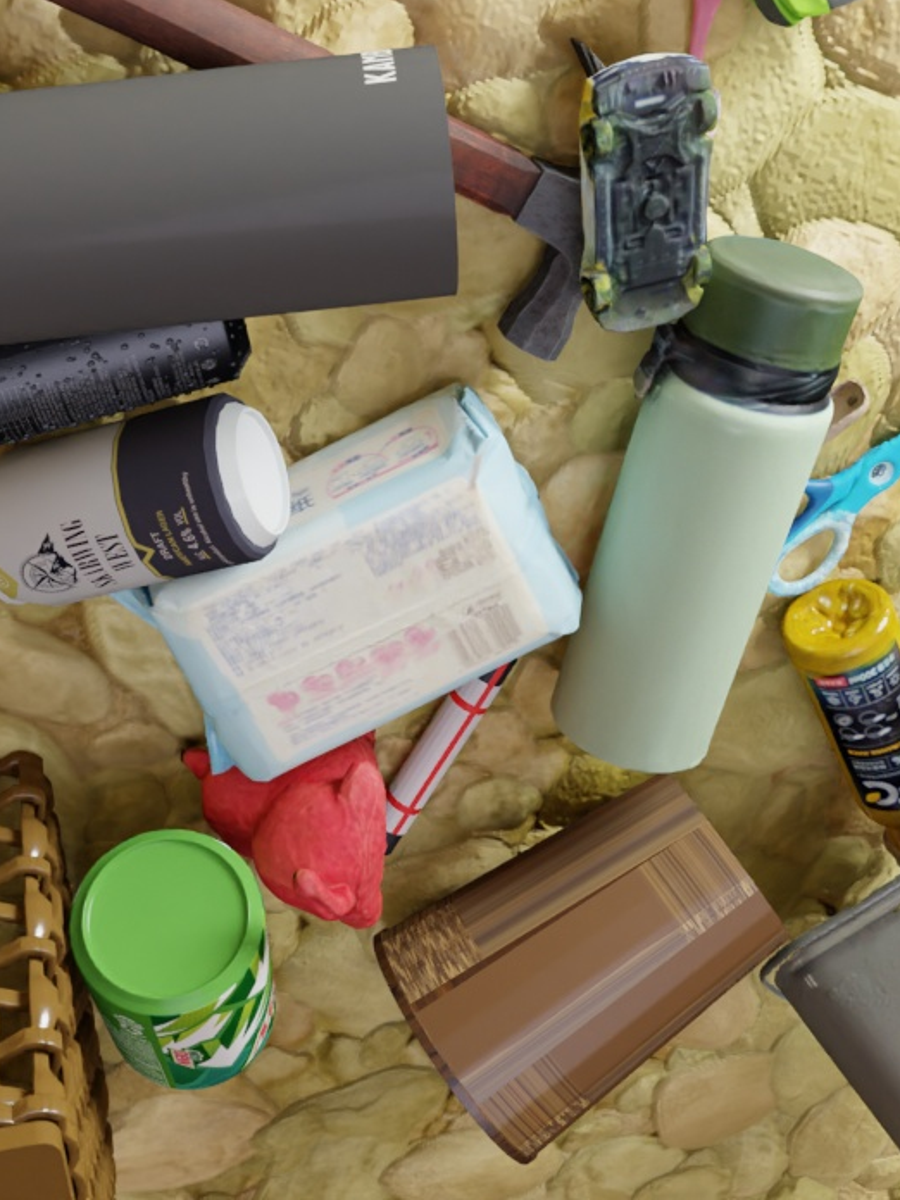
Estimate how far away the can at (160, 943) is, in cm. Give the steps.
Opposite edges: (173, 828), (173, 1089)
True size parallel to the image plane ≈ 11.9 cm
Size in the image = 1089 - 828 = 261 px
Focal length ≈ 1580 px
Distance from the camera = focal length * true size / size in the image = 1580 * 11.9 / 261 = 72.0 cm
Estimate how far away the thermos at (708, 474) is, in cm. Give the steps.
Opposite edges: (780, 240), (634, 771)
True size parallel to the image plane ≈ 23.5 cm
Size in the image = sqrt((780 - 634)^2 + (771 - 240)^2) = 551 px
Distance from the camera = focal length * true size / size in the image = 1580 * 23.5 / 551 = 67.4 cm
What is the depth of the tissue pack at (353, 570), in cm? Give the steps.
Opposite edges: (183, 677), (541, 501)
True size parallel to the image plane ≈ 16.9 cm
Size in the image = sqrt((541 - 183)^2 + (677 - 501)^2) = 399 px
Distance from the camera = focal length * true size / size in the image = 1580 * 16.9 / 399 = 66.9 cm
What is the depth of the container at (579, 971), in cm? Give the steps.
Opposite edges: (432, 1063), (726, 845)
True size parallel to the image plane ≈ 18.1 cm
Size in the image = sqrt((726 - 432)^2 + (1063 - 845)^2) = 366 px
Distance from the camera = focal length * true size / size in the image = 1580 * 18.1 / 366 = 78.1 cm
